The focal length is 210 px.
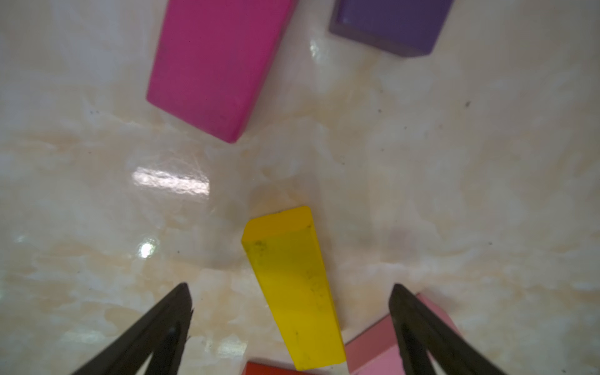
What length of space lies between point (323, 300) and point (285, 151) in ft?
0.216

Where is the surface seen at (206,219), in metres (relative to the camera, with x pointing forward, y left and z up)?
(0.100, 0.042, -0.017)

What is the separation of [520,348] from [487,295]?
2.48 inches

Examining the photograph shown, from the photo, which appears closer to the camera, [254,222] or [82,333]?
[254,222]

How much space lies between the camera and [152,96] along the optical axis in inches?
2.54

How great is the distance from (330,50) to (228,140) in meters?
0.047

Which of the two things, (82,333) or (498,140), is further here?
(82,333)

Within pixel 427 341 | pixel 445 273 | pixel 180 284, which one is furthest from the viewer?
pixel 445 273

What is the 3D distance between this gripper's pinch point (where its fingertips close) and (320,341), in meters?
0.033

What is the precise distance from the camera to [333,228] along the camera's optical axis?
0.340 feet

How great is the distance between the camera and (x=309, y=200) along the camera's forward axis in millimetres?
97

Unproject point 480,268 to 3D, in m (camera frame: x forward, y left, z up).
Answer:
(0.116, -0.103, -0.045)

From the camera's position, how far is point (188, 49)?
2.38 inches

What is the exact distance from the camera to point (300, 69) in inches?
3.01

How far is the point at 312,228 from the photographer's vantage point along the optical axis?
0.277 ft

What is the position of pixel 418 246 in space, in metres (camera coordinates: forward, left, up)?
(0.109, -0.065, -0.031)

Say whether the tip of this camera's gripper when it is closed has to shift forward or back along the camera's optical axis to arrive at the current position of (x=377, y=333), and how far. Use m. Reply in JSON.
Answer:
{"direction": "forward", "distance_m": 0.031}

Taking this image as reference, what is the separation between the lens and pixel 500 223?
10.5 cm

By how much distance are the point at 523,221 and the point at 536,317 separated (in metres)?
0.077

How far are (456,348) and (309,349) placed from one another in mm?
74

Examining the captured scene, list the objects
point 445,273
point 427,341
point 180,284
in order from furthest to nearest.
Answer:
point 445,273
point 180,284
point 427,341

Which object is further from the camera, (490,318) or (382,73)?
(490,318)

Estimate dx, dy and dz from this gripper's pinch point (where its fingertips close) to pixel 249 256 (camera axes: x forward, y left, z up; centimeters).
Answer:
(-0.8, 1.9, 2.2)

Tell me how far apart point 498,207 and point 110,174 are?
0.180m

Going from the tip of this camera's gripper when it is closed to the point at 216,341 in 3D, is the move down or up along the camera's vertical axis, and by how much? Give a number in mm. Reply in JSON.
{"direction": "down", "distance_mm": 45}

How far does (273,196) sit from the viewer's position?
96mm

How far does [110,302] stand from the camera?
119 mm
